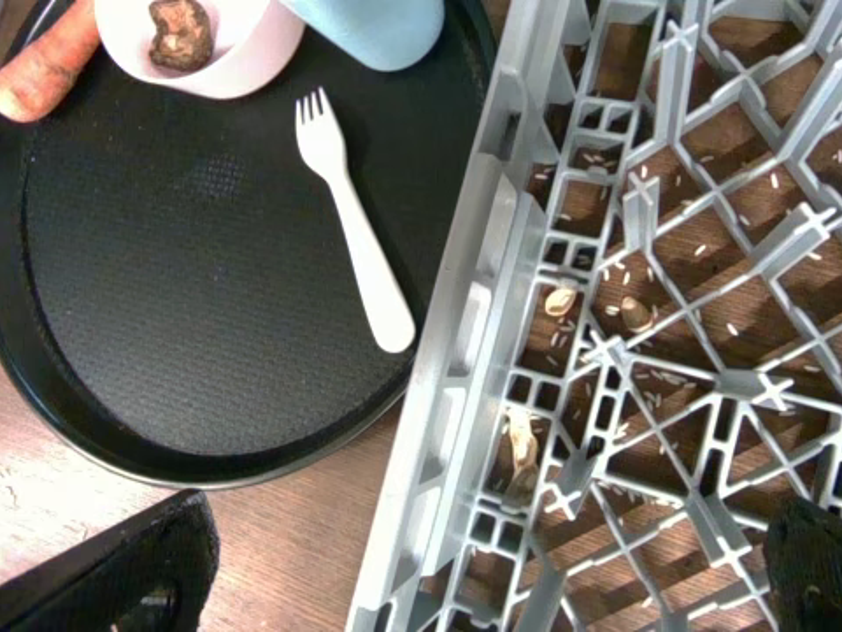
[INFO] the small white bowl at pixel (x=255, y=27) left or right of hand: Left.
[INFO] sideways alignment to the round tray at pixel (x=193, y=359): Left 17.0 cm.
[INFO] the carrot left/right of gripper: Left.
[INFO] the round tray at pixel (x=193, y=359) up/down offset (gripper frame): Down 9.0 cm.
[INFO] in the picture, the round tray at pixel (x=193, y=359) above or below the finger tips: Above.
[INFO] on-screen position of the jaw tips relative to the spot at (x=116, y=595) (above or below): Above.
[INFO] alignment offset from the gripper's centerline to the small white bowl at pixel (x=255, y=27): Left 12.0 cm / up 8.5 cm.
